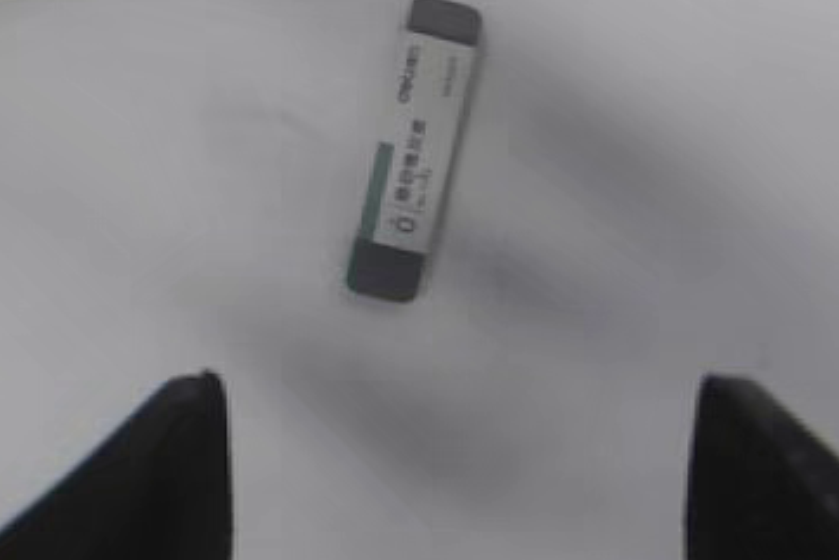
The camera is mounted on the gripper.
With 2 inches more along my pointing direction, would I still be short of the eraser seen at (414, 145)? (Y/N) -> Y.
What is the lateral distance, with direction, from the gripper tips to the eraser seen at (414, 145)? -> Left: 0.3 inches.
